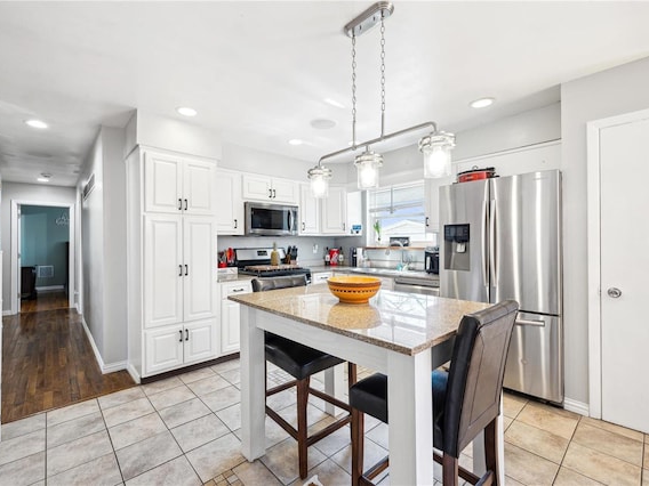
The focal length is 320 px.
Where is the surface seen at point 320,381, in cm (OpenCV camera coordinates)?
(-4, 134, 311)

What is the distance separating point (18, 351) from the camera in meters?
3.82

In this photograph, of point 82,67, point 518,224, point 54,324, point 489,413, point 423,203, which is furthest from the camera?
point 54,324

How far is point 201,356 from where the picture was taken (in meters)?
3.32

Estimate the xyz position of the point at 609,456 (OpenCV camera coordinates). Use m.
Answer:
(1.72, 1.29, 1.95)

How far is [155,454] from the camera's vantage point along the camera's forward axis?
1.98 m

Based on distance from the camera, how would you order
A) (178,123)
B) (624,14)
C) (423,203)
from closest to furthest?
(624,14), (178,123), (423,203)

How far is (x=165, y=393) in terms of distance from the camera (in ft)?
9.20

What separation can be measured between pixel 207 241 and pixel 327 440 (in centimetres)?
223

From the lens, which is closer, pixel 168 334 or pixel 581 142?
pixel 581 142

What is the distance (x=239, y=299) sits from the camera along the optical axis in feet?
6.26

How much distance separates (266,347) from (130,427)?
1.24 metres

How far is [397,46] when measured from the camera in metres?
1.98

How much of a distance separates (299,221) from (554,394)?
330 cm

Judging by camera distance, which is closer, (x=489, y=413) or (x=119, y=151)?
(x=489, y=413)

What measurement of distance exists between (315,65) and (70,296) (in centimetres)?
715

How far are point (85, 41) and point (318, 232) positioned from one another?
334 cm

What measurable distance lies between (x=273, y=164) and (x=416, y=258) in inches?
91.0

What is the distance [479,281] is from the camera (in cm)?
286

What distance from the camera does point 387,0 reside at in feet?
5.25

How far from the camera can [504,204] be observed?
2.72 meters

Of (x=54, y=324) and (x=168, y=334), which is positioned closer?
(x=168, y=334)

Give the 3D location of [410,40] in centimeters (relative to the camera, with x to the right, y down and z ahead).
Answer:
(52, -122, 193)
